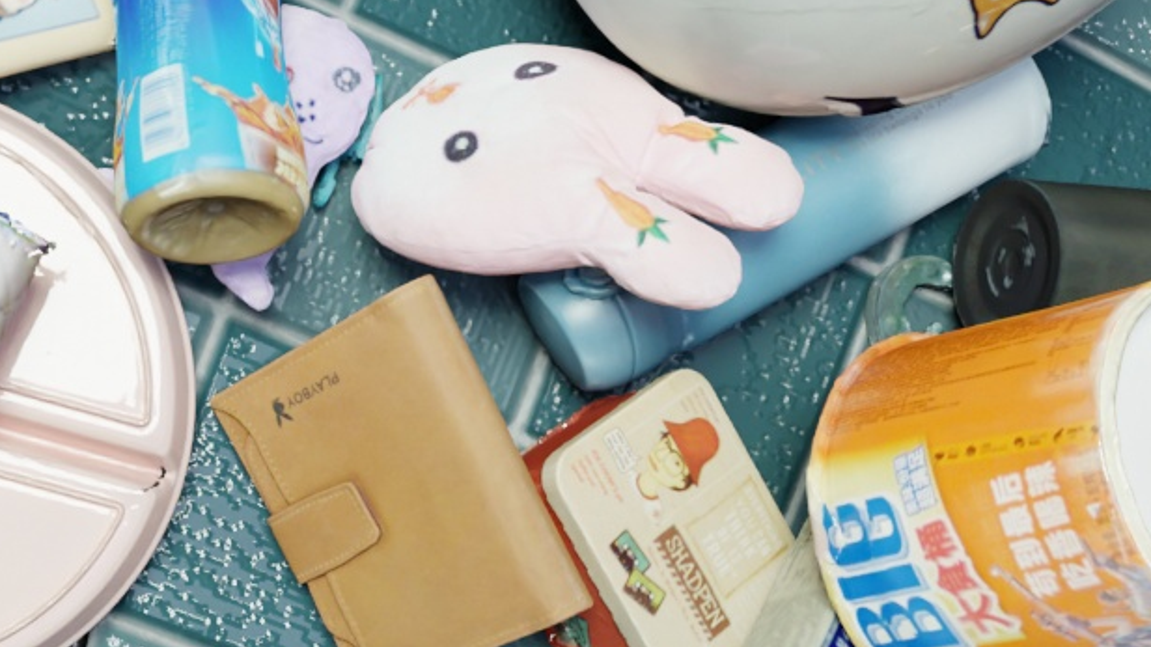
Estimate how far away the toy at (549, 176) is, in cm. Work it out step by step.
Edge pixels: (369, 133), (801, 204)
Actual size across the line of sight ≈ 15.7 cm
Size in pixels = √((801 - 369)² + (204 - 133)²) = 438 px
Focal length ≈ 1710 px
Distance = focal length · actual size / size in pixels = 1710 · 15.7 / 438 = 61.3 cm
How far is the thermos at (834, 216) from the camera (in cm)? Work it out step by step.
Edge pixels: (543, 344), (1036, 66)
Actual size across the line of sight ≈ 22.1 cm
Size in pixels = √((1036 - 543)² + (344 - 66)²) = 566 px
Distance = focal length · actual size / size in pixels = 1710 · 22.1 / 566 = 66.8 cm
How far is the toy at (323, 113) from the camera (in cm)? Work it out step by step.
Edge pixels: (336, 18), (259, 311)
Actual size across the line of sight ≈ 11.2 cm
Size in pixels = √((336 - 259)² + (311 - 18)²) = 303 px
Distance = focal length · actual size / size in pixels = 1710 · 11.2 / 303 = 63.2 cm
